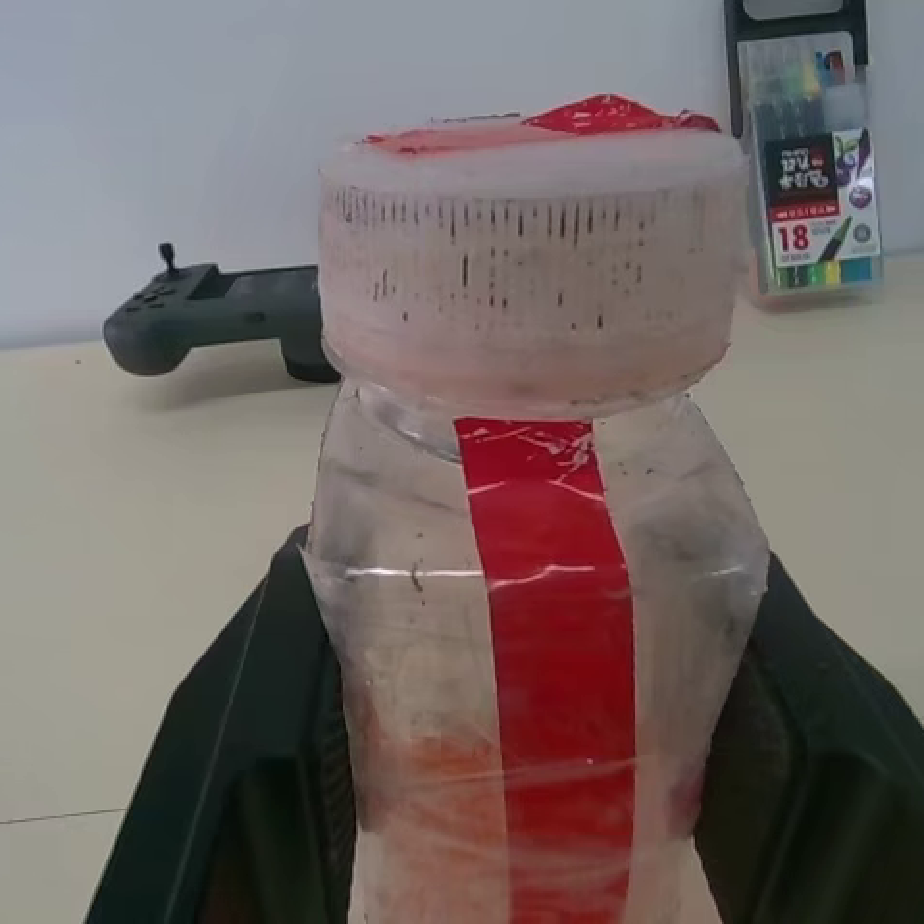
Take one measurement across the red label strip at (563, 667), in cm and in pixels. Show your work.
Real span: about 1.1 cm
Endpoints: (497, 675), (633, 660)
Span in pixels = sqrt((633 - 497)^2 + (675 - 660)^2) = 137 px
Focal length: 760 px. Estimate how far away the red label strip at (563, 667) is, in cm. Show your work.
Depth = focal length * real span / span in pixels = 760 * 1.1 / 137 = 6.1 cm
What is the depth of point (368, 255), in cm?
6.1
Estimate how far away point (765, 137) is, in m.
0.425
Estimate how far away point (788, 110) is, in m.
0.425
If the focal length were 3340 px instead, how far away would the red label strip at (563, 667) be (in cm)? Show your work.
Depth = focal length * real span / span in pixels = 3340 * 1.1 / 137 = 26.8 cm
